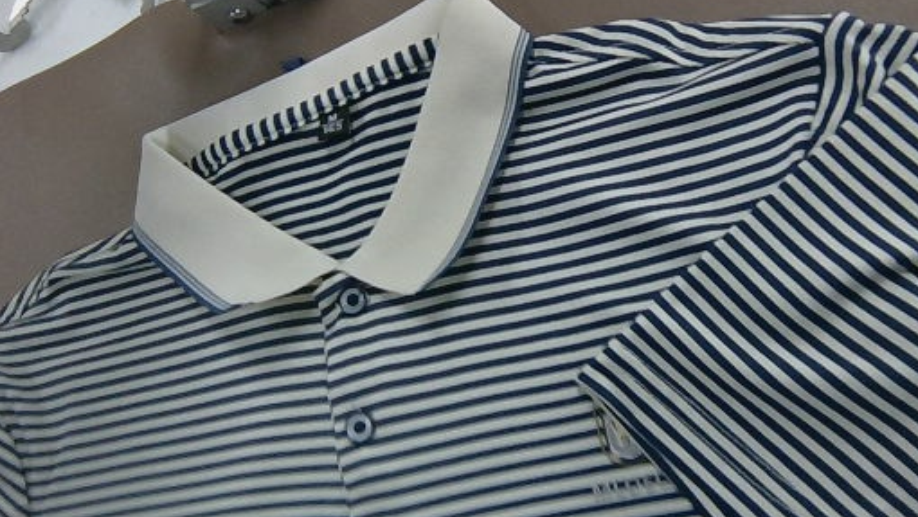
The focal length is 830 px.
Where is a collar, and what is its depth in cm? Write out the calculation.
Location: (234, 260)
Edges: (167, 270), (517, 96)
Span in the image = sqrt((517 - 167)**2 + (270 - 96)**2) = 391 px
Real span ~ 16.3 cm
Distance from the camera = focal length * real span / span in the image = 830 * 16.3 / 391 = 34.6 cm
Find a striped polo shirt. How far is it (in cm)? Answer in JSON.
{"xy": [490, 343], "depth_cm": 30.7}
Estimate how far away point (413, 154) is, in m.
0.332
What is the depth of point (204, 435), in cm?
33.7
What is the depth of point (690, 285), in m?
0.283
